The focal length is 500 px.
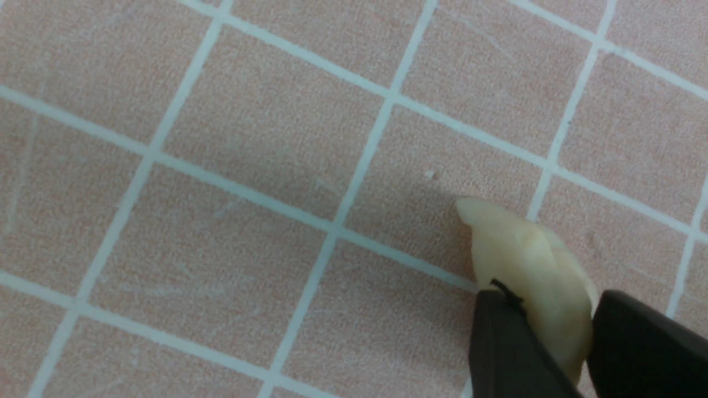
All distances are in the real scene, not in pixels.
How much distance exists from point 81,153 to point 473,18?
0.350 feet

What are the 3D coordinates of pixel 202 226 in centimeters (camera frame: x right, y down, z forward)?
(-3.7, 0.5, 12.1)

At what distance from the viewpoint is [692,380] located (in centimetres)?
8.4

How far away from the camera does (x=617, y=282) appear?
0.138 meters

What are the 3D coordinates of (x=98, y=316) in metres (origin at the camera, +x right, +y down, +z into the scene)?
(-0.059, 0.026, 0.115)

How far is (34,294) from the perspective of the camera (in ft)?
0.372

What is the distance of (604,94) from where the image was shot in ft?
0.469

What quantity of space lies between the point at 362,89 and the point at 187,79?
0.143 ft

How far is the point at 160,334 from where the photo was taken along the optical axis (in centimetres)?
11.7

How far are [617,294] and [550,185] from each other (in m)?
0.035

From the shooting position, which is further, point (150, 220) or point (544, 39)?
point (544, 39)

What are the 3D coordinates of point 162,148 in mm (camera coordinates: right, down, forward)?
(-47, -14, 121)

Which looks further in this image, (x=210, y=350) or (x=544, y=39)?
(x=544, y=39)

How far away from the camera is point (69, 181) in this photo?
11.7 centimetres

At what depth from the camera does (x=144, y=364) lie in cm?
11.6

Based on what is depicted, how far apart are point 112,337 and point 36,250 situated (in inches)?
1.03

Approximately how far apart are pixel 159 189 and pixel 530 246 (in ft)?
0.284

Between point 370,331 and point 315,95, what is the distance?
0.062 meters

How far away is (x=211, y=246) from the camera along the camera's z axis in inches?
4.76

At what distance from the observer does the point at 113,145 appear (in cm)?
11.9
